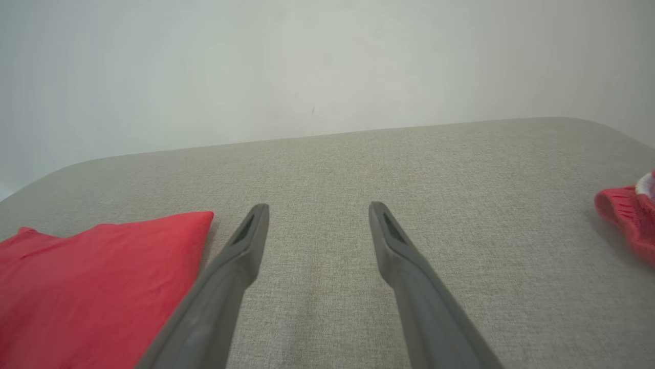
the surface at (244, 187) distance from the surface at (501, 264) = 26 centimeters
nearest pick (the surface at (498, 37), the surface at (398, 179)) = the surface at (398, 179)
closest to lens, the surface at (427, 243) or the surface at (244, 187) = the surface at (427, 243)
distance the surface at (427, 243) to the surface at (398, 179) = 9 centimeters
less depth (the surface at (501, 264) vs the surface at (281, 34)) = the surface at (501, 264)
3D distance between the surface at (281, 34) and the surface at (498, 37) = 41 centimeters
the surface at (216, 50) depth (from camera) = 52 centimeters
